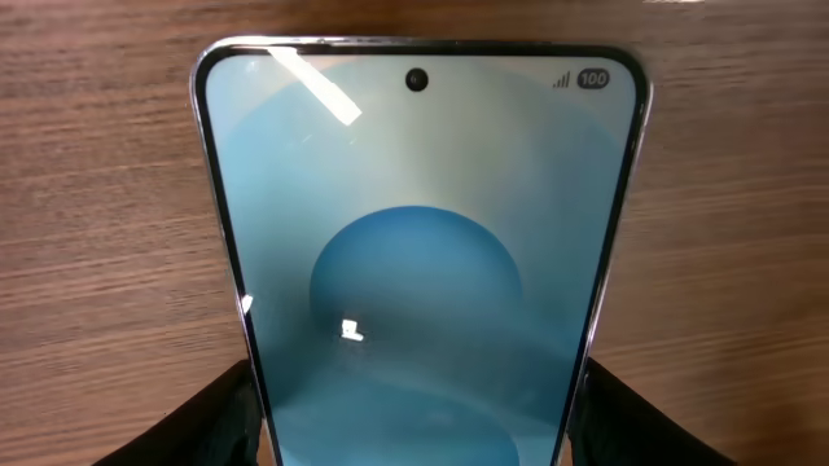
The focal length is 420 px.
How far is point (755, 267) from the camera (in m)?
0.158
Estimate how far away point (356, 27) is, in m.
0.088
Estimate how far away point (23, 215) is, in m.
0.097
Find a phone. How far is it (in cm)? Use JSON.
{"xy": [421, 159], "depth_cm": 6.7}
